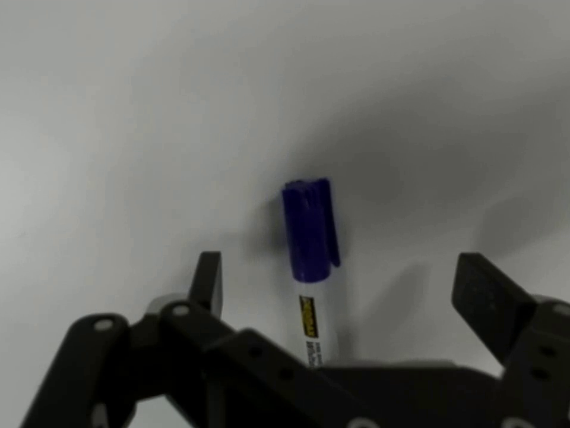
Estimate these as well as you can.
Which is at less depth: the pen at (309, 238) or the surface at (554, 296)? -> Going with the pen at (309, 238).
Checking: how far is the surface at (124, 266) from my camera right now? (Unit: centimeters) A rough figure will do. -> Somewhere near 18 centimeters.
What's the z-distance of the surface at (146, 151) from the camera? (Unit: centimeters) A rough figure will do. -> About 16 centimeters from the camera.
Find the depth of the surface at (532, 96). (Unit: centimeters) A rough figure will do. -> Its depth is about 16 centimeters.
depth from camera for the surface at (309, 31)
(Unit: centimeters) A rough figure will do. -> It's 15 centimeters away.
